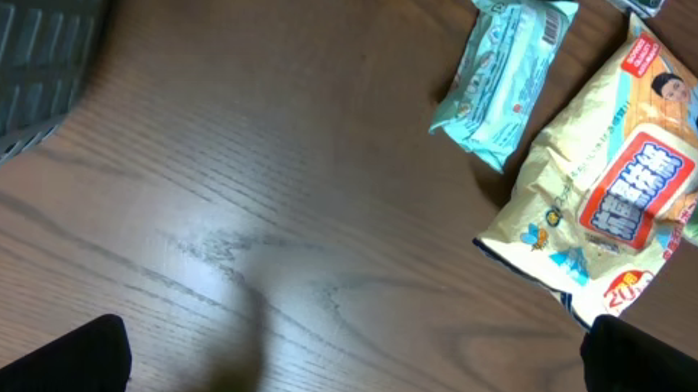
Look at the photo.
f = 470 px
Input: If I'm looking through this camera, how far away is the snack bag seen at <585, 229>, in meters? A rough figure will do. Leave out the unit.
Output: 0.32
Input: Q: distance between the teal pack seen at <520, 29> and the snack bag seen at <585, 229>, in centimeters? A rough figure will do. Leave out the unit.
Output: 14
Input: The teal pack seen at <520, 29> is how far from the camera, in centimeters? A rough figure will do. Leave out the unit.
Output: 30
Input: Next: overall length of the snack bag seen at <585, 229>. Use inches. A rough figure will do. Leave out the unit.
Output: 7
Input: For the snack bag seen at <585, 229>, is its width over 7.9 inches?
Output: no
